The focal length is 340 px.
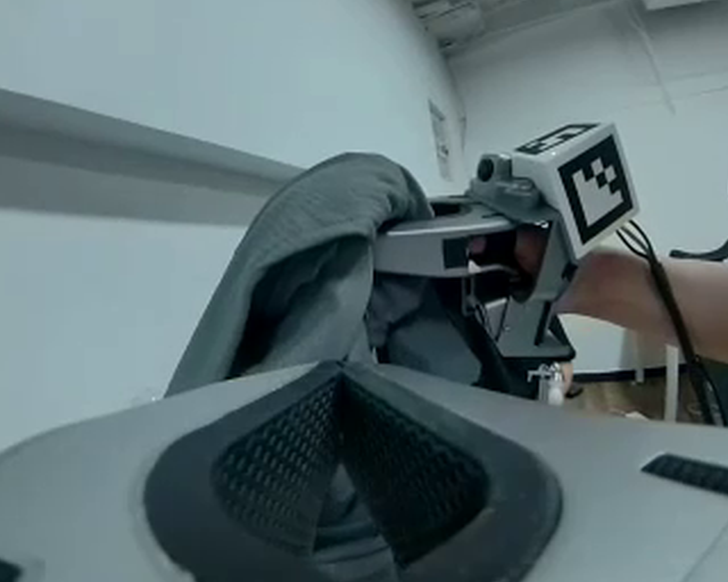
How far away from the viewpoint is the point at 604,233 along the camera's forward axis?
0.623 ft

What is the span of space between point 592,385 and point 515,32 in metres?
2.97

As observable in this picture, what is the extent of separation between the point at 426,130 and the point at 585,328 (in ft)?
6.25

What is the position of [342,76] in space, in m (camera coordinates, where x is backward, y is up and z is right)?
(-1.108, 0.792, -0.072)

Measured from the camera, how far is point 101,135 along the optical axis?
0.51m

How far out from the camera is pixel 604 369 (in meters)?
2.46

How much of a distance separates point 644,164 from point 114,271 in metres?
3.20

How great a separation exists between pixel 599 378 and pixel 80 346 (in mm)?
3076

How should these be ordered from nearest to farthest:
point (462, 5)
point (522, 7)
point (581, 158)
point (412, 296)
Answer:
point (581, 158) < point (412, 296) < point (462, 5) < point (522, 7)

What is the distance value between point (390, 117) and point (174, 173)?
1096mm

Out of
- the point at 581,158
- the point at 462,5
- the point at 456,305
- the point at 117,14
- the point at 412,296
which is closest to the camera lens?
the point at 581,158

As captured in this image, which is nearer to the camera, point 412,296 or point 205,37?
point 412,296

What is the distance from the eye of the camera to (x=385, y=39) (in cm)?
149.3

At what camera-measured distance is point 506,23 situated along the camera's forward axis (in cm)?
229.8

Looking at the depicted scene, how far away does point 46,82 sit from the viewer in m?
0.34

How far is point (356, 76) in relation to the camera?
1.19 m

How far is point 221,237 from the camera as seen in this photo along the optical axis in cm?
85.4

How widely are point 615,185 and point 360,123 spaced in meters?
1.19

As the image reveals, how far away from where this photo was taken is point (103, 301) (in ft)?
1.96

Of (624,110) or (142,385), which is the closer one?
(142,385)

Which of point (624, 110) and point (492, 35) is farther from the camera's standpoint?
point (492, 35)

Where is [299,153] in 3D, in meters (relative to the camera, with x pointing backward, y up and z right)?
(-0.892, 0.379, -0.180)

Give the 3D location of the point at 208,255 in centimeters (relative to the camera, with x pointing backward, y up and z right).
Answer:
(-81.8, 7.7, -39.1)
